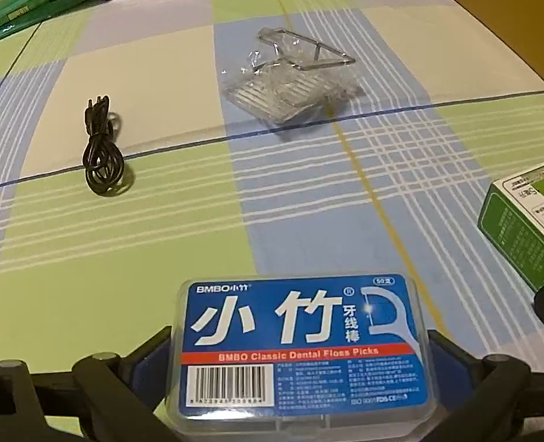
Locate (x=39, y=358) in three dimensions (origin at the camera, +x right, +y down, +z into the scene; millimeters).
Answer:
(-108, 62, 174)

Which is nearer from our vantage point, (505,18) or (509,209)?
(509,209)

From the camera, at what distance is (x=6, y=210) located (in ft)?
0.78

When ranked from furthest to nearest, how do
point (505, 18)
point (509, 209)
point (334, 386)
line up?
point (505, 18)
point (509, 209)
point (334, 386)

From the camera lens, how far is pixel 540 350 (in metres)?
0.16

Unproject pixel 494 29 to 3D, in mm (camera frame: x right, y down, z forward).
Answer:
(211, -187, 351)

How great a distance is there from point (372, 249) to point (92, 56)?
31.0 cm

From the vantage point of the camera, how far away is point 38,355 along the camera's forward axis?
0.17 metres

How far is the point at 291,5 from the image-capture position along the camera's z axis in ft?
1.30

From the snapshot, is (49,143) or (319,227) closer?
(319,227)

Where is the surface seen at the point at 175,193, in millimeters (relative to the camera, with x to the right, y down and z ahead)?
(-53, -15, 236)

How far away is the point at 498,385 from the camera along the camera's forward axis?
7.8cm

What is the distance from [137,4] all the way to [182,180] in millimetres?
305

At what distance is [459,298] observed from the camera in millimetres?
180

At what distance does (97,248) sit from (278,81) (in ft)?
0.49

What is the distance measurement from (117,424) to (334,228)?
0.16 metres

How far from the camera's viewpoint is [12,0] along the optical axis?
40.4 cm

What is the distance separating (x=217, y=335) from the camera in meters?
0.13

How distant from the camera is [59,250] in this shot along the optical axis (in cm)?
21.5

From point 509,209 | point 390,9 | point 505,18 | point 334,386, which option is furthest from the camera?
point 390,9

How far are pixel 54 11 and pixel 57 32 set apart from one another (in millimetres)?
59

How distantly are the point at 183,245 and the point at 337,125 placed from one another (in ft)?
0.41

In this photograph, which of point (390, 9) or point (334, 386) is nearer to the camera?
point (334, 386)
